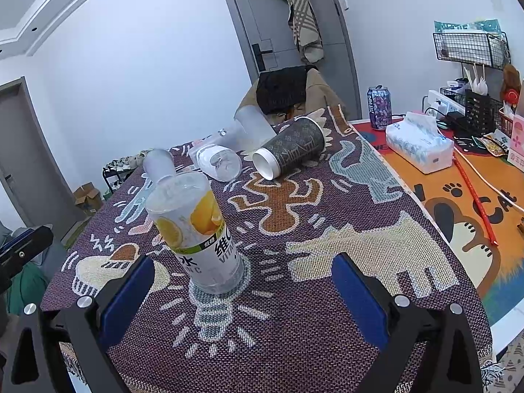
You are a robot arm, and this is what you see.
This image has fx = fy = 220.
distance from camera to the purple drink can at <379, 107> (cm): 47
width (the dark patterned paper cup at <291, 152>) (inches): 3
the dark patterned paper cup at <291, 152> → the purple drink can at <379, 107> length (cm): 31
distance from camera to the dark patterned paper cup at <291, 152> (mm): 408
